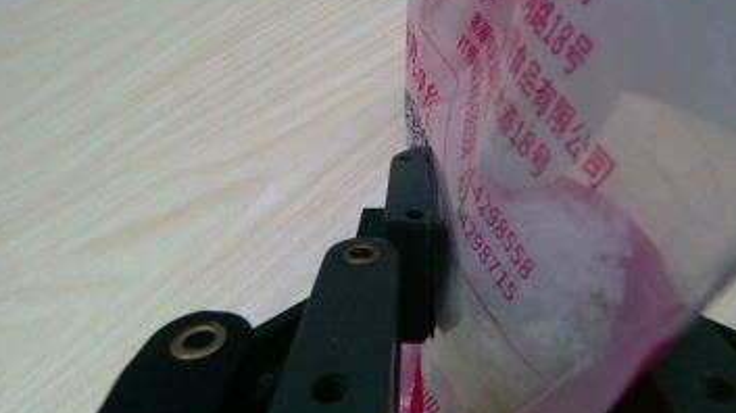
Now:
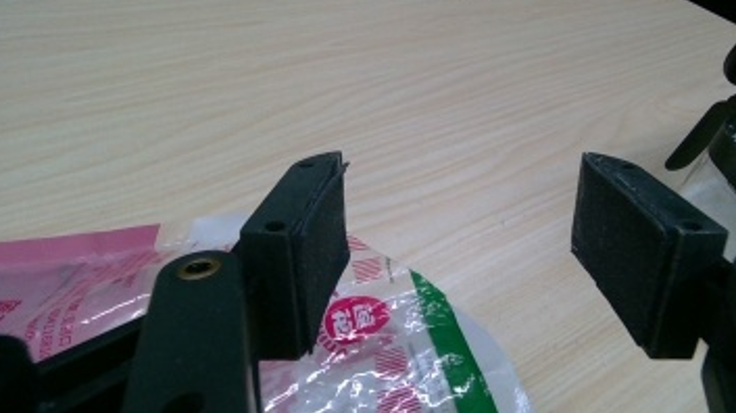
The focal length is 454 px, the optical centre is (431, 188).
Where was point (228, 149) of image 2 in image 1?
[121, 77]
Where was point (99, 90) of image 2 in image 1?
out of view
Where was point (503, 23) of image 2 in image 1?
out of view
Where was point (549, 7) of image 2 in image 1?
out of view
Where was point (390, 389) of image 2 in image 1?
hidden
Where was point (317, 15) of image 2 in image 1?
out of view
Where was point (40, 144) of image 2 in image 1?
out of view
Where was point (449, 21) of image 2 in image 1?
out of view
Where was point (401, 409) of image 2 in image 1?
hidden
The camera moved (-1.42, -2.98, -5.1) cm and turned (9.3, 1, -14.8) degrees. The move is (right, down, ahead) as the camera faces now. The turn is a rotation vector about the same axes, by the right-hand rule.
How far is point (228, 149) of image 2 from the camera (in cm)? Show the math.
Same point in image 1: (121, 77)
Lens distortion: small
With the camera's turn undone = (121, 77) rotated by (-9.3, -1, 14.8) degrees = (150, 78)
Parallax in x = 150 - 228 = -78 px
Pixels from centre = 150 - 431 = -281 px
Depth = (focal length * move right - pixels from centre * move ahead) / parallax = (454 * (-1.42) - (-281) * (-5.1)) / (-78) = (-644.68 - 1433.1) / (-78) = -2077.78 / (-78) = 26.6 cm
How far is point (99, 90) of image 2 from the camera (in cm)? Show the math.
Same point in image 1: out of view, so can't triangulate
Depth by eye ≈ 28.7 cm
